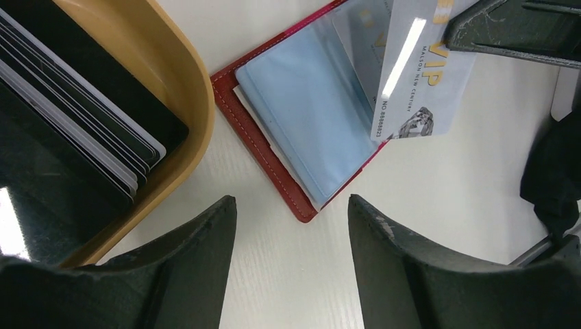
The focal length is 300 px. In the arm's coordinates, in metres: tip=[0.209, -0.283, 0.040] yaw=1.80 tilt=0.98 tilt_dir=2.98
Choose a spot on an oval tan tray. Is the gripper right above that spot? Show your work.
Oval tan tray: at (129, 25)
Going straight down, the gripper lands at: (264, 196)
Gap right in the image ≈ -0.070 m
Gap up in the image ≈ 0.082 m
Image right, in the arm's axes = (cos(yaw), sin(yaw)) = (cos(1.80), sin(1.80)) = (-0.227, 0.974)
Image up, in the arm's axes = (-sin(yaw), cos(yaw)) = (-0.974, -0.227)
Move = gap right * image right + gap up * image up = -0.070 * (-0.227, 0.974) + 0.082 * (-0.974, -0.227) = (-0.064, -0.087) m
Target = tip + move = (0.209, -0.283) + (-0.064, -0.087) = (0.145, -0.370) m
Distance to move = sqrt((-0.064)^2 + (-0.087)^2) = 0.108 m
Lined up (within 0.02 m)? 0.108 >= 0.02, so no
